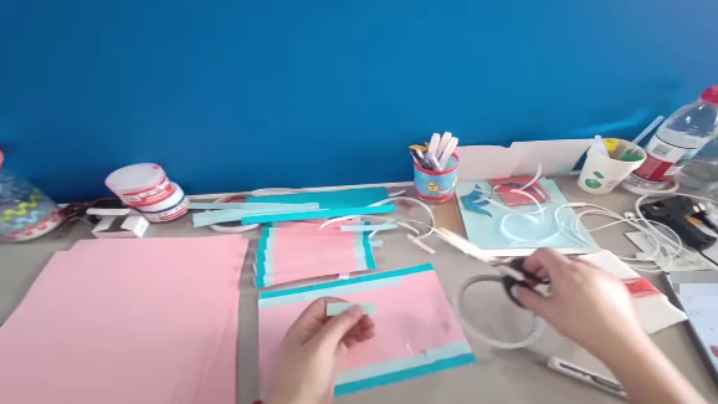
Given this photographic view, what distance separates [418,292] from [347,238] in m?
0.130

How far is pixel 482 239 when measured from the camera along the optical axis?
20.77 inches

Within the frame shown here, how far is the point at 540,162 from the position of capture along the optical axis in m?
0.581

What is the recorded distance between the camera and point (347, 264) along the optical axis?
509 millimetres

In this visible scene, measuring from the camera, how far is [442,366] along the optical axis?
41.7cm

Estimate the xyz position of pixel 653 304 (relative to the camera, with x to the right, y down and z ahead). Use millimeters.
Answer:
(327, 149, 426)

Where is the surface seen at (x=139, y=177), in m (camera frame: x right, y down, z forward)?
(-0.280, -0.046, 0.528)

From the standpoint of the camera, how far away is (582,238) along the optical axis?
0.520m

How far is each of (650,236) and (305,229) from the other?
0.476 meters

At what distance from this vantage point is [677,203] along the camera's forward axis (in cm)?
53.4

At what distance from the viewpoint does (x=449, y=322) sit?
17.63 inches

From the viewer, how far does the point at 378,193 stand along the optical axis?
0.610 m

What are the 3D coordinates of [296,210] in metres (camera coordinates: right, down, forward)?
(-0.087, 0.012, 0.580)

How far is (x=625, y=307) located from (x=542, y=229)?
216mm

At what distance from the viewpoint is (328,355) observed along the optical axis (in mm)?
355

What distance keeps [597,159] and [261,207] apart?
0.502m

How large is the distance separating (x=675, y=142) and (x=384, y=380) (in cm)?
54.5
